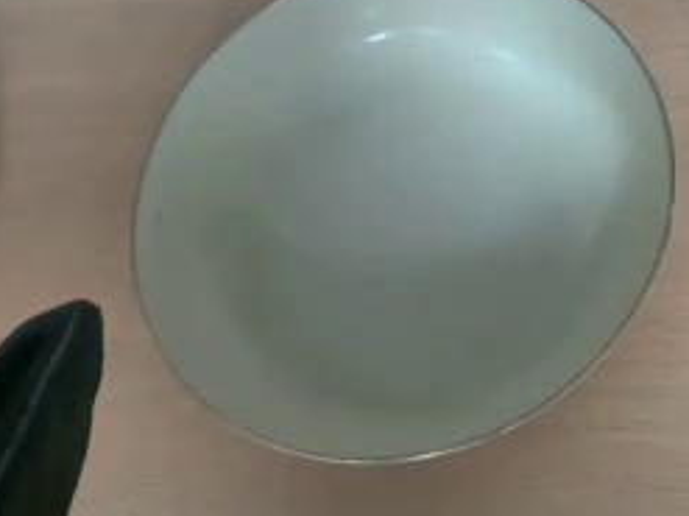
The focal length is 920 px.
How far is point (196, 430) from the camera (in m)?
0.291
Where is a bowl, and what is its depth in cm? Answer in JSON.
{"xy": [405, 196], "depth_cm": 28.9}
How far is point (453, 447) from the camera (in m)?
0.243
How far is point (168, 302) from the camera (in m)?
0.265
